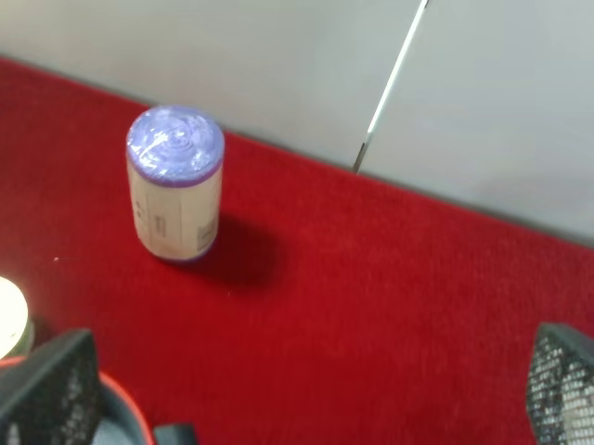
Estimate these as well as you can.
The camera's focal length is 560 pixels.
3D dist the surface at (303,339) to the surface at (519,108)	0.246m
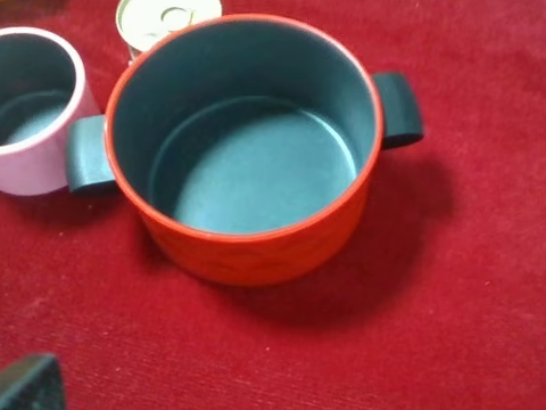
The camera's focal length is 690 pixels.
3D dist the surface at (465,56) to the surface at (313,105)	0.113m
